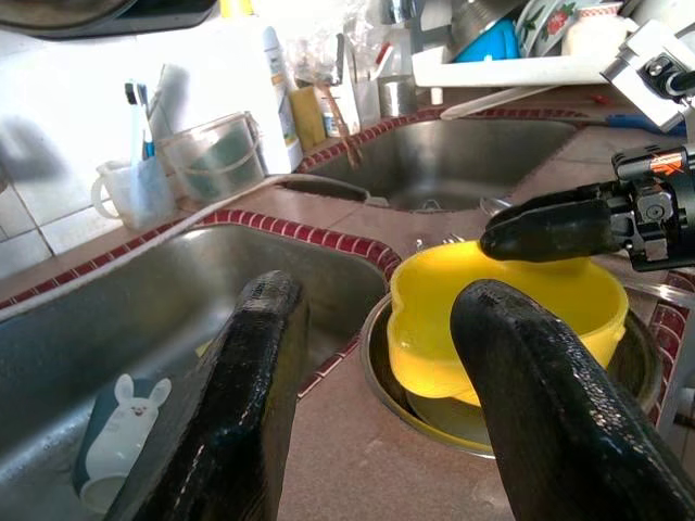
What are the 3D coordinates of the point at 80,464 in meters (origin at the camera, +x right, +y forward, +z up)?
(-0.227, 0.365, -0.172)

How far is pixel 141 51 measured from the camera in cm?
54.5

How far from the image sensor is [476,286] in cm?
9.8

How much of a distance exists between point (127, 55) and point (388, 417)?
537 millimetres

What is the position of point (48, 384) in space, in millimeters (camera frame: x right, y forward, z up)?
(-315, 452, -130)

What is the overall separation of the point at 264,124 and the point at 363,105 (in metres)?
0.25

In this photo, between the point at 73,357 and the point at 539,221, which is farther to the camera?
the point at 73,357

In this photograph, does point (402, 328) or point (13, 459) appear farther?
point (13, 459)

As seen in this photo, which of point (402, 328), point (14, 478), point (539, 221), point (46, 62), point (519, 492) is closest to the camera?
point (519, 492)

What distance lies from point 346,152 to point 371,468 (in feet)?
1.97

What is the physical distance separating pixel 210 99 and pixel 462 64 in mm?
449

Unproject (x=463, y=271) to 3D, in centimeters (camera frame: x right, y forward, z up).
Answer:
(6.6, 25.9, -0.7)

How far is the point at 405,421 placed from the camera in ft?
0.68

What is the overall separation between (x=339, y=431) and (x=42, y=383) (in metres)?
0.38

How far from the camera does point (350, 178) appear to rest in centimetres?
75.1

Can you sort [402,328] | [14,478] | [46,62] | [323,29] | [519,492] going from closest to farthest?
[519,492], [402,328], [14,478], [46,62], [323,29]

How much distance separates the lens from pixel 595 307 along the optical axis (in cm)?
21.8

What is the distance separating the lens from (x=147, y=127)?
1.621 ft

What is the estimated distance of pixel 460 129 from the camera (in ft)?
2.63

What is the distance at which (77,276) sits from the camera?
0.46 metres

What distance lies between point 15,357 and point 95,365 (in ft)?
0.25

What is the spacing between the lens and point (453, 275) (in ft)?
0.85

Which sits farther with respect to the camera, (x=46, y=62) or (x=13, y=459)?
(x=46, y=62)
